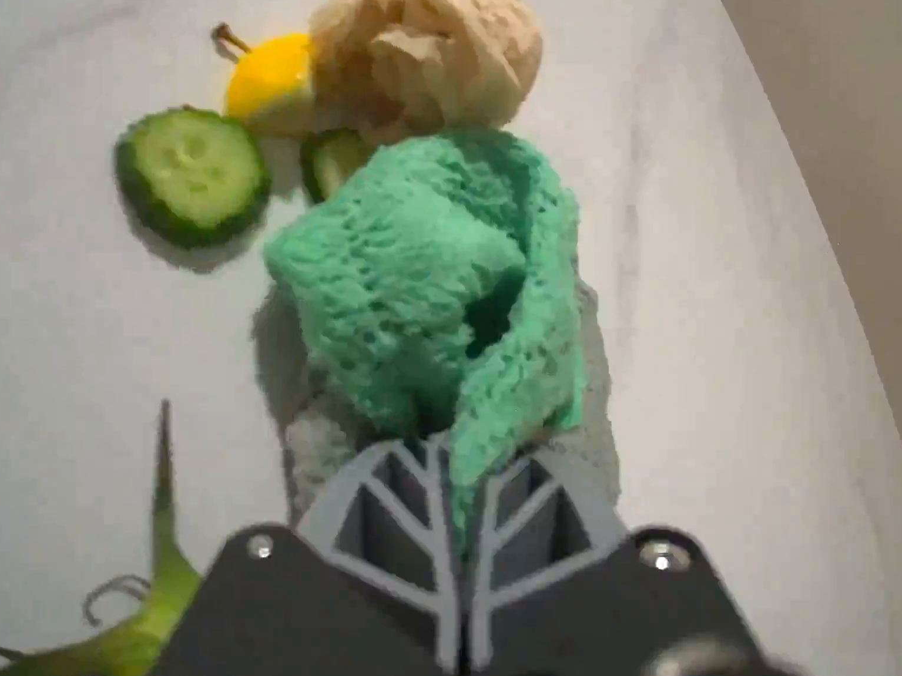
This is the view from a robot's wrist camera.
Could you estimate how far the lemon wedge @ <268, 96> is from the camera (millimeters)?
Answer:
~110 mm
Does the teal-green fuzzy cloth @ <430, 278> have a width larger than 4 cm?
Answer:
yes
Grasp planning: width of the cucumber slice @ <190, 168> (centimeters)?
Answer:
~2.6 cm
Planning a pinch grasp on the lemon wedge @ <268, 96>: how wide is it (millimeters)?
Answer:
~16 mm
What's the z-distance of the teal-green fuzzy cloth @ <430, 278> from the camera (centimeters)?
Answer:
~9.9 cm
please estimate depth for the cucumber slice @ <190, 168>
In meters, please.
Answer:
~0.096 m
